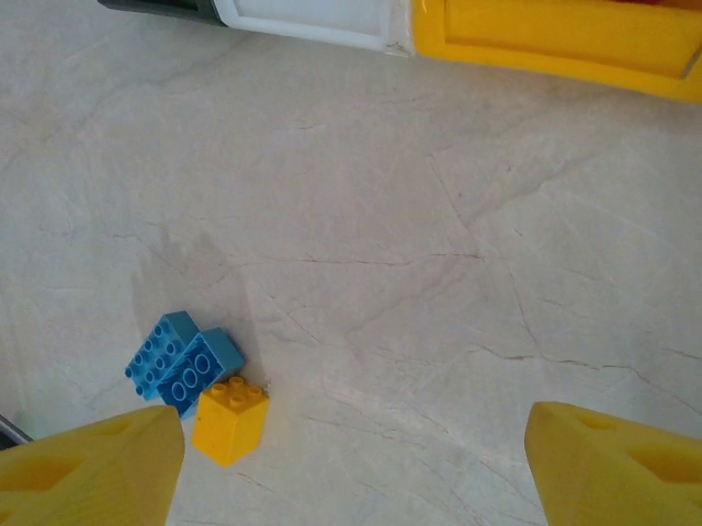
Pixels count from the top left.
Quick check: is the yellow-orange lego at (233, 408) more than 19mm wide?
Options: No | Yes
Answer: Yes
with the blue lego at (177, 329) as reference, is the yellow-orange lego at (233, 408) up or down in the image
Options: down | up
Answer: down
